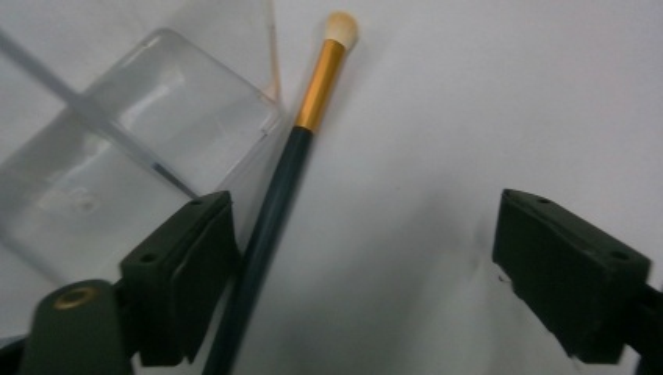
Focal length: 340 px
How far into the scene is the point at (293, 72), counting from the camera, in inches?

4.7in

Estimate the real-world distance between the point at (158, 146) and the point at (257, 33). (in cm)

5.3cm

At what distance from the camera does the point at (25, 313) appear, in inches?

3.6in

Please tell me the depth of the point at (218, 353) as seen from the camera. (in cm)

9.1cm

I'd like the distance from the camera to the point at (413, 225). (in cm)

10.7cm

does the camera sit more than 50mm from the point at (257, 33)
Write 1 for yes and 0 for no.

1

